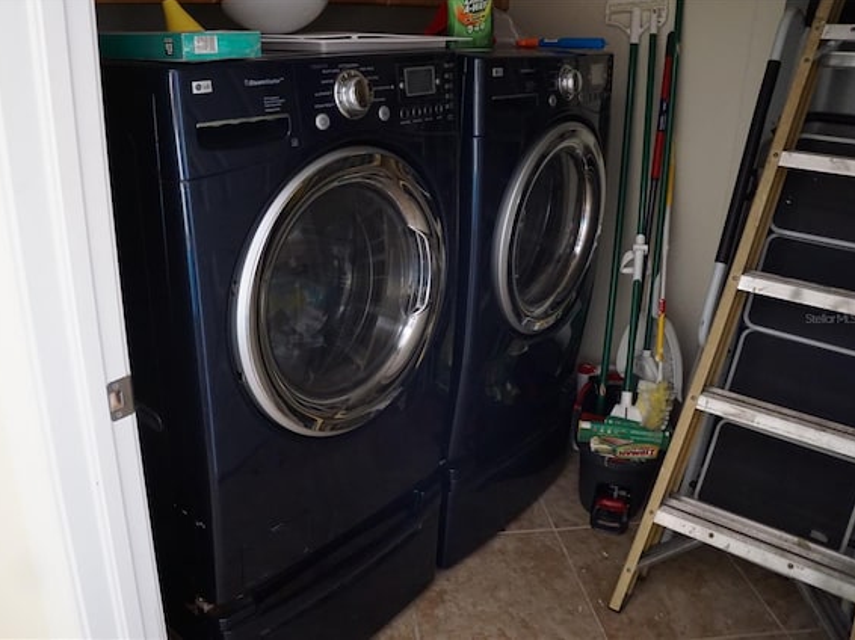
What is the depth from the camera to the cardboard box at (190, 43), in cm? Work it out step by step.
Edges: (98, 47), (262, 44)
True size across the view ~ 22.9 cm
Size in pixels = sqrt((262 - 98)**2 + (47 - 44)**2) = 164 px
Focal length ~ 760 px
Distance = focal length * true size / size in pixels = 760 * 22.9 / 164 = 106.1 cm
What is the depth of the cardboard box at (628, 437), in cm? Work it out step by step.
Edges: (576, 432), (666, 447)
True size across the view ~ 23.0 cm
Size in pixels = sqrt((666 - 576)**2 + (447 - 432)**2) = 91 px
Distance = focal length * true size / size in pixels = 760 * 23.0 / 91 = 192.1 cm
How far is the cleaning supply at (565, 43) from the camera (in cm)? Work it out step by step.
Edges: (514, 43), (606, 43)
True size across the view ~ 22.6 cm
Size in pixels = 606 - 514 = 92 px
Distance = focal length * true size / size in pixels = 760 * 22.6 / 92 = 186.7 cm
